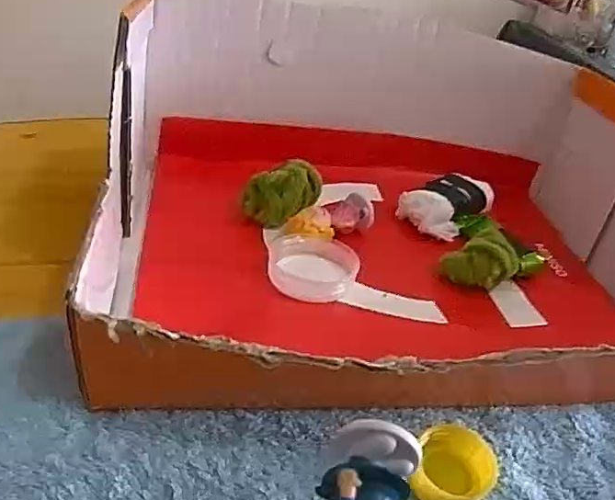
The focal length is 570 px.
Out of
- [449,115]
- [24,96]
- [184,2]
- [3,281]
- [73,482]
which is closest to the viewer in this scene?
[73,482]

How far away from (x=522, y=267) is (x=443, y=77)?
0.448 feet

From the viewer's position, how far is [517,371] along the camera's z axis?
0.607 ft

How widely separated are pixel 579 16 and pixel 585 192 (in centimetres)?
107.7

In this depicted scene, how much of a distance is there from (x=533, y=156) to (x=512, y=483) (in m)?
0.261

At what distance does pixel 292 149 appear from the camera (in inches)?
13.81

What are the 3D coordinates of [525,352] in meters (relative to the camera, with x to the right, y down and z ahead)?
(0.068, 0.030, 0.163)

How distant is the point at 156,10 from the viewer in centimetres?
29.3

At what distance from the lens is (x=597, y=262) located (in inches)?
12.45

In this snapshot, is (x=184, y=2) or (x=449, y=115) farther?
(x=449, y=115)

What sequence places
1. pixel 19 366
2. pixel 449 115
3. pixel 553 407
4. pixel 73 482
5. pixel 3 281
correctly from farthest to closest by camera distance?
pixel 449 115, pixel 3 281, pixel 553 407, pixel 19 366, pixel 73 482

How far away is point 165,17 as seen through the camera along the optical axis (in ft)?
0.972

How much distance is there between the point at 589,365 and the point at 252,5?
257 millimetres

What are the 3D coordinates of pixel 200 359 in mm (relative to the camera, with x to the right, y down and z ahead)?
(-31, 31, 161)

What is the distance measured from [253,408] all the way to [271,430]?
0.036ft

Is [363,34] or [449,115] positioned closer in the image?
[363,34]

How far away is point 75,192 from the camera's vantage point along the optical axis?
313 mm

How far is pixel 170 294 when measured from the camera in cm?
23.1

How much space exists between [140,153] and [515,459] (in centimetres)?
23.5

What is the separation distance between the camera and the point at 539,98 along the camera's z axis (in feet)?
1.154

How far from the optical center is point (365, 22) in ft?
1.056

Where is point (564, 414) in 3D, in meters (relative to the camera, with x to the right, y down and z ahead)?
(0.109, 0.065, 0.213)

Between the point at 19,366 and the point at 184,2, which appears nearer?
the point at 19,366
